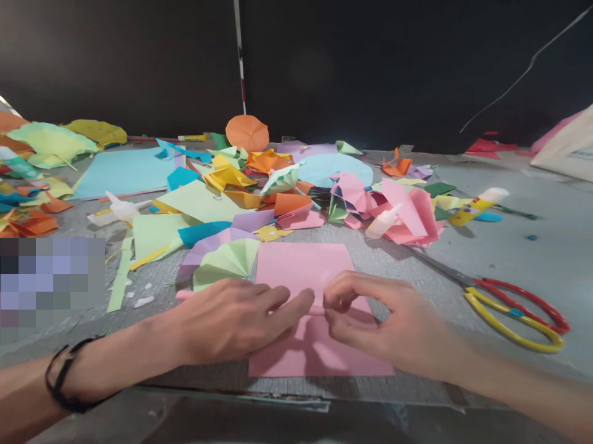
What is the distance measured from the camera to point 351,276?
0.20m

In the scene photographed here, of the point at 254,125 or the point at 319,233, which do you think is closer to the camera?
the point at 319,233

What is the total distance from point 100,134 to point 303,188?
28.53 inches

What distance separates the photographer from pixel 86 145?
0.53 meters

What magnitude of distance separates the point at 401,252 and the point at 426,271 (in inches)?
1.99

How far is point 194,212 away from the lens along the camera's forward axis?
0.34 m

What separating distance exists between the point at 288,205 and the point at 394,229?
0.656 feet

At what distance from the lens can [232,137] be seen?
0.57 meters

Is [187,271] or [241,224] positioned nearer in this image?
[187,271]

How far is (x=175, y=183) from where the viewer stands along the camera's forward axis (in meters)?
0.38

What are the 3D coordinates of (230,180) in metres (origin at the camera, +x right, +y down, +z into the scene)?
(-0.156, -0.131, 0.454)

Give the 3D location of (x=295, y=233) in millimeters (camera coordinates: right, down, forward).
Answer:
(-4, 29, 367)

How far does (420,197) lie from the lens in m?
0.39

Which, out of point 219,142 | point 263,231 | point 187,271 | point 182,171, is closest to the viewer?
point 187,271

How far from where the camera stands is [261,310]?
0.545 ft

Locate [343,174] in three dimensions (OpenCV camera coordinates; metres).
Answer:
(0.097, -0.135, 0.437)

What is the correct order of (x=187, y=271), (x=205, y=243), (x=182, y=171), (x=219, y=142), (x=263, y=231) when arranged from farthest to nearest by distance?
(x=219, y=142) → (x=182, y=171) → (x=263, y=231) → (x=205, y=243) → (x=187, y=271)

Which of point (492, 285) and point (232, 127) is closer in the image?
point (492, 285)

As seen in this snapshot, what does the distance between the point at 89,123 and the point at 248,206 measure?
67.8 centimetres

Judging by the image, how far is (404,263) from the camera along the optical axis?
348 mm

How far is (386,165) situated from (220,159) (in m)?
0.50

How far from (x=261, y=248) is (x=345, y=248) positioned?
0.475ft

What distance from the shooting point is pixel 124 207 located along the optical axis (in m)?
0.28
